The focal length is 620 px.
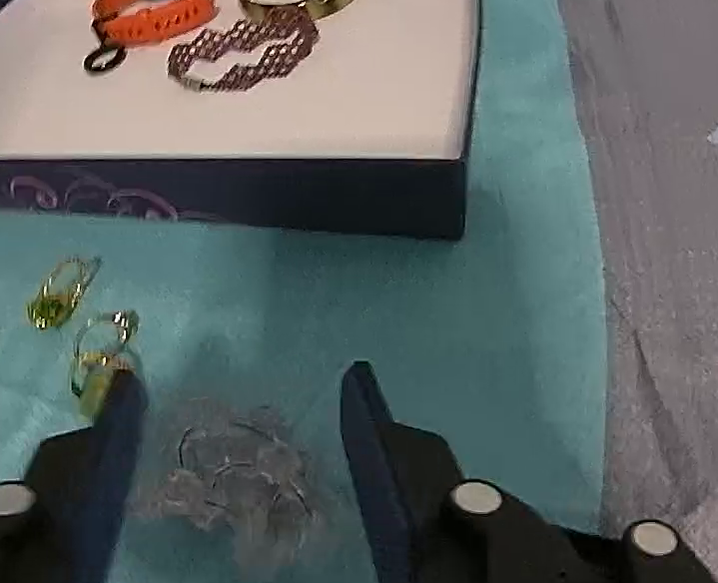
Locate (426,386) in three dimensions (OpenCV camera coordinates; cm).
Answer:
(1.8, 2.4, 15.4)

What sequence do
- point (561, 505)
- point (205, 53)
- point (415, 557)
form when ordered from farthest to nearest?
1. point (205, 53)
2. point (561, 505)
3. point (415, 557)

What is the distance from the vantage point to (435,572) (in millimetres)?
74

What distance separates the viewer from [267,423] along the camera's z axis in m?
0.153

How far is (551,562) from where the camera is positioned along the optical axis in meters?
0.072

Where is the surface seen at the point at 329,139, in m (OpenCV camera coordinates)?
(-0.010, -0.054, 0.212)

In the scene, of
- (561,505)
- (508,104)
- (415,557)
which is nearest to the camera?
(415,557)

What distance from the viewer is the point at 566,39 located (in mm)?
228

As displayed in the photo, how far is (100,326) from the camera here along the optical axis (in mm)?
178

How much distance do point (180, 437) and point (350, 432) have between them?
0.060 metres

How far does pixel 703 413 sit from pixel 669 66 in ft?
0.469

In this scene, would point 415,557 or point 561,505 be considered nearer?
point 415,557

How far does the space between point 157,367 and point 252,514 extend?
0.175ft

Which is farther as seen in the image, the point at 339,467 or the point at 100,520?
the point at 339,467

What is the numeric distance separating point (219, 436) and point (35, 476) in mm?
73

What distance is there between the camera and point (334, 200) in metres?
0.173

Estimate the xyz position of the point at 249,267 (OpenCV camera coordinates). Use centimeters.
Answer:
(-3.3, -0.7, 18.4)

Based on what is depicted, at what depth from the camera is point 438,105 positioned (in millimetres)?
215

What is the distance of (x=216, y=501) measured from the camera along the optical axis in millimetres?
142

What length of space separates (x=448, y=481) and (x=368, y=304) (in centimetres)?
8.5

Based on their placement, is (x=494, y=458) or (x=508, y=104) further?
(x=508, y=104)

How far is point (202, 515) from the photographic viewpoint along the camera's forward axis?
140 millimetres

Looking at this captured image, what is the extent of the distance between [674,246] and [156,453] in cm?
15.7
